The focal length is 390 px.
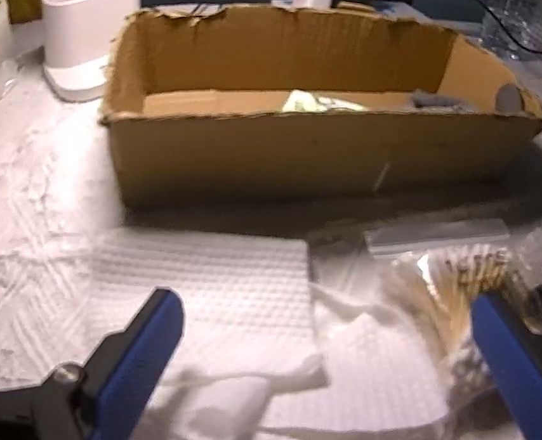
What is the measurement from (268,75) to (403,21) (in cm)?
11.7

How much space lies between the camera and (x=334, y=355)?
0.151 m

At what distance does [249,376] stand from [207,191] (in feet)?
0.348

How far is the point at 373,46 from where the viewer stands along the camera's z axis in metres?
0.276

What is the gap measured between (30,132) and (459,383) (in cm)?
30.3

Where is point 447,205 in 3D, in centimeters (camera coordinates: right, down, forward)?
(11.1, -0.8, 22.8)

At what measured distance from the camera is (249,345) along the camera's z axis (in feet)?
0.487

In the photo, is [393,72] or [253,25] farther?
[393,72]

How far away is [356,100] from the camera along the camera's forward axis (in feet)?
0.968

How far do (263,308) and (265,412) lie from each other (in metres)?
0.052

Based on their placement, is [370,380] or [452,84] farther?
[452,84]

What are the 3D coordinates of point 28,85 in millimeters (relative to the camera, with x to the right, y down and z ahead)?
(-220, -112, 282)

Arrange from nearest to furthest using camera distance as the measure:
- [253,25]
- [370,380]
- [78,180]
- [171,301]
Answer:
[171,301]
[370,380]
[78,180]
[253,25]

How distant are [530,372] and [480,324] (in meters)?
0.032

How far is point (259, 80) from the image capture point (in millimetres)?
282

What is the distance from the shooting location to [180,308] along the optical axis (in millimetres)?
116

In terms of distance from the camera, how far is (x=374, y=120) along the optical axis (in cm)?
17.4

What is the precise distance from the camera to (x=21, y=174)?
0.215 m

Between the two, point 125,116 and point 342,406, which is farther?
point 125,116

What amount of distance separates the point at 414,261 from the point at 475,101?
182 millimetres

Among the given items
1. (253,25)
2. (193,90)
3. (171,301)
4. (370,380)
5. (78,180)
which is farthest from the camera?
(193,90)

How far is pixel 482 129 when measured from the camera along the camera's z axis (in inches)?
7.53

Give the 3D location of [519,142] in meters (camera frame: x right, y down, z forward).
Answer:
(0.160, -0.048, 0.211)
